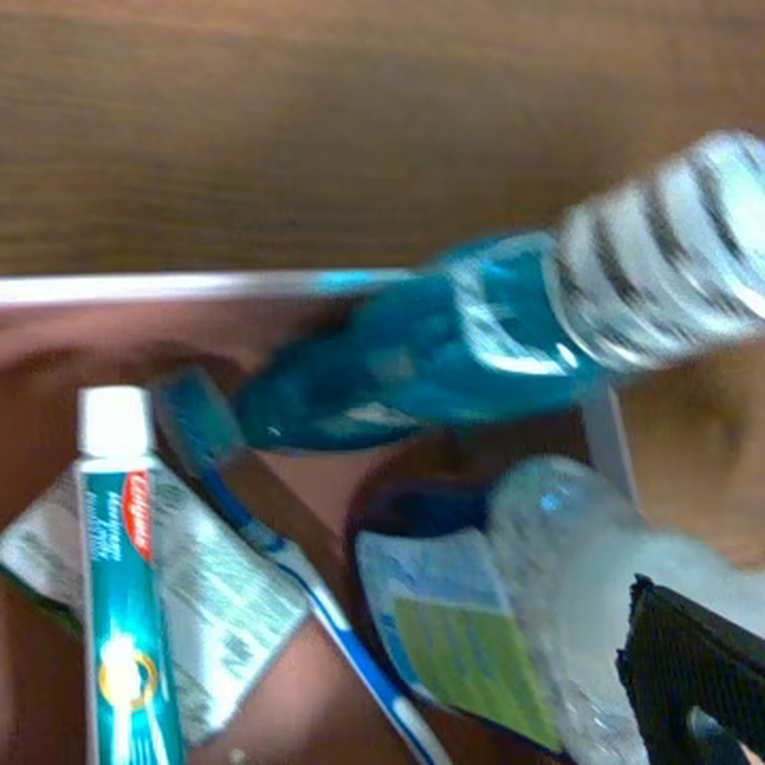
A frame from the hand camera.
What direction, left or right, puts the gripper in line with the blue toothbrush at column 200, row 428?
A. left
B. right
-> A
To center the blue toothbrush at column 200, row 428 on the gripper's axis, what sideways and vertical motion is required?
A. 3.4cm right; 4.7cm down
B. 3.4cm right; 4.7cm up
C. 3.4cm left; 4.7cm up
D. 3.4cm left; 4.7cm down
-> D
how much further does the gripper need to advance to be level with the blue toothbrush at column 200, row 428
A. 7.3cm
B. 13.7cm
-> B
